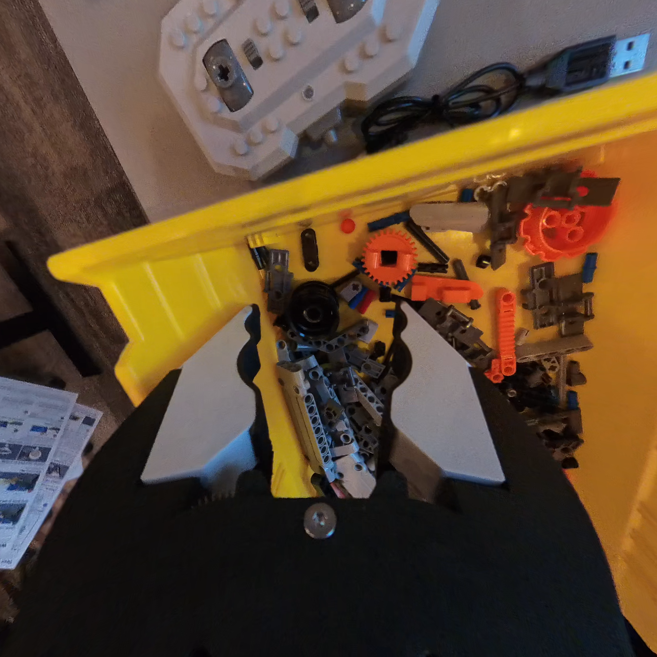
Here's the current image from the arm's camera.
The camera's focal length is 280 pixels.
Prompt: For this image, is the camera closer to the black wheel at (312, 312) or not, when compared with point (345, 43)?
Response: No.

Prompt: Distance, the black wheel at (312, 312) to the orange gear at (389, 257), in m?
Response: 0.051 metres or so.

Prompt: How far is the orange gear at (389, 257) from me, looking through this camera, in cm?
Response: Roughly 14.6 centimetres.

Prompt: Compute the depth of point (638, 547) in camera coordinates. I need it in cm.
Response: About 15.7 centimetres from the camera.

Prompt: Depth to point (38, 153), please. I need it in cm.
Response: I'd estimate 83.0 centimetres.

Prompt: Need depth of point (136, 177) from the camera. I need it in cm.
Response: Roughly 15.8 centimetres.

